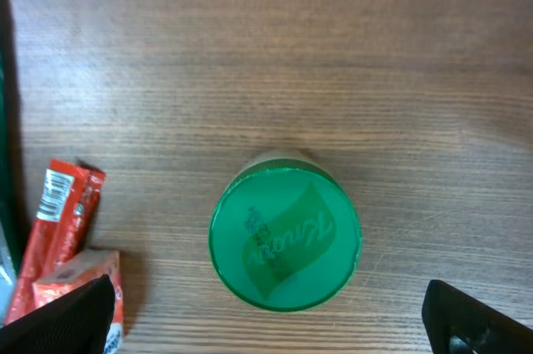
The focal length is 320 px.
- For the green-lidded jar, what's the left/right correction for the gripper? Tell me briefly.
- 0.7 cm to the right, more or less.
